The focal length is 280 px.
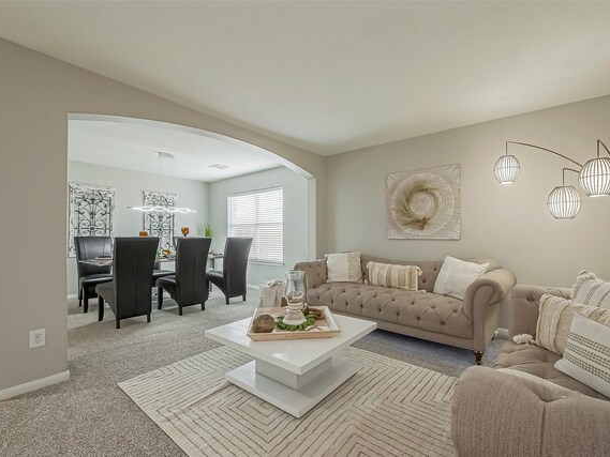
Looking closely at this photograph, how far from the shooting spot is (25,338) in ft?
6.96

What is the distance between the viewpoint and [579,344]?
4.17 ft

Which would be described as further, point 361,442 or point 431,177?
point 431,177

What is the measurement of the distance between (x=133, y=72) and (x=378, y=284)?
10.8 feet

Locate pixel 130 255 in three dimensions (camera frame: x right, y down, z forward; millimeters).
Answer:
(-2051, 315, 3430)

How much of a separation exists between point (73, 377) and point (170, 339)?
2.83ft

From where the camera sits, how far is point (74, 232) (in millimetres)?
5190

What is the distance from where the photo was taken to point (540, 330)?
1.61 metres

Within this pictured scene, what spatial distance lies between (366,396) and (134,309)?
2988mm

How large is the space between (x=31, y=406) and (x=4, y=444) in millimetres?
380

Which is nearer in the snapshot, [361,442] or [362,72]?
[361,442]

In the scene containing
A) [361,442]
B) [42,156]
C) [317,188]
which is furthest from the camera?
[317,188]

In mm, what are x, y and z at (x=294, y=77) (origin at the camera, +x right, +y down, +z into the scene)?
(-83, -1279, 2379)

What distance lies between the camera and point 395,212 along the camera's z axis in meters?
3.85

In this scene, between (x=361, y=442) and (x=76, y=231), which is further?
(x=76, y=231)

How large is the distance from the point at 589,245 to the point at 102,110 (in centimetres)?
458

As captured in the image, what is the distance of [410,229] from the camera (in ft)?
12.2

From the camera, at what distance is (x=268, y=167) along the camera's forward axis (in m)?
5.55

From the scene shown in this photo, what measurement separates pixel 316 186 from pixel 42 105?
10.5ft

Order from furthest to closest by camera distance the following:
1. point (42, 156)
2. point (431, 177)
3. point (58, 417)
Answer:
point (431, 177) > point (42, 156) > point (58, 417)

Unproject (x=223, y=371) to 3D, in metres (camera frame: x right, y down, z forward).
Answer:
(-0.66, 1.18, 2.34)

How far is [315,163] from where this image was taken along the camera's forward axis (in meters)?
4.57

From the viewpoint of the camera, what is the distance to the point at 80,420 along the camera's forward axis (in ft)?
5.86
